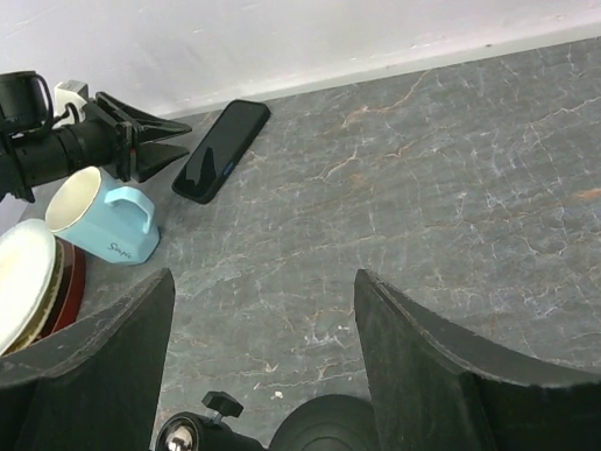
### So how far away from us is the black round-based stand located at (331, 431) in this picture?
Around 12.6 in.

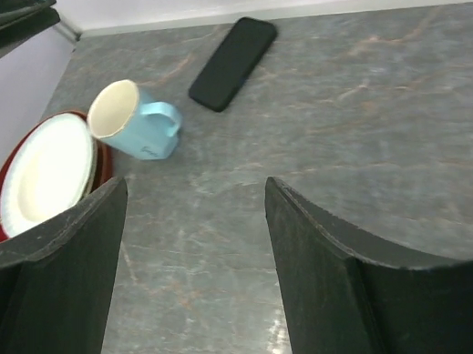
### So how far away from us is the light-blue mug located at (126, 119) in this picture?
Around 18.4 in.

